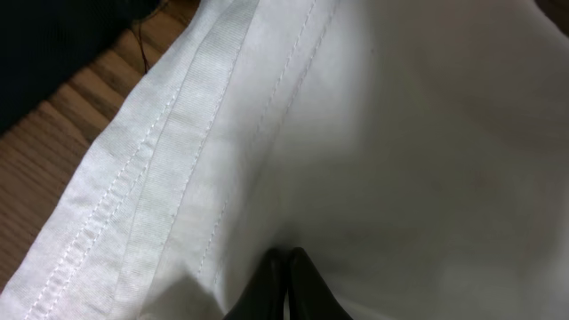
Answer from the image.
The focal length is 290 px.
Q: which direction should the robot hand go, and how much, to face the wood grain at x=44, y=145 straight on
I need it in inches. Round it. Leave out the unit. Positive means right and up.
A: -3, 1
